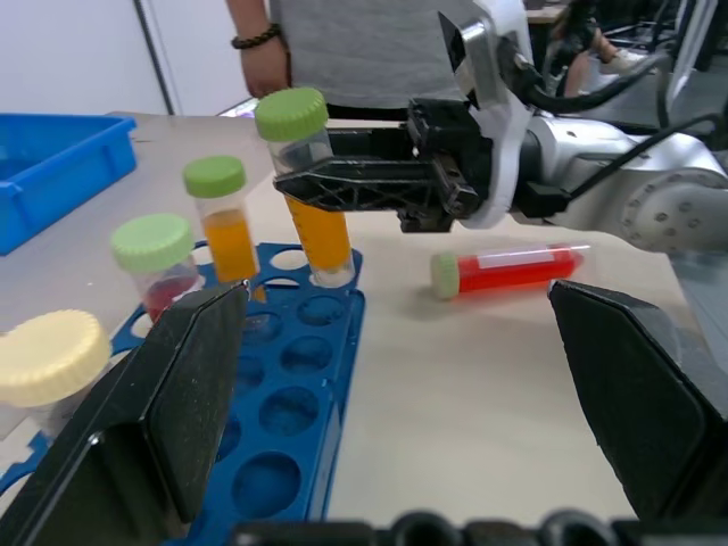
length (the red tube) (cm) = 10.9
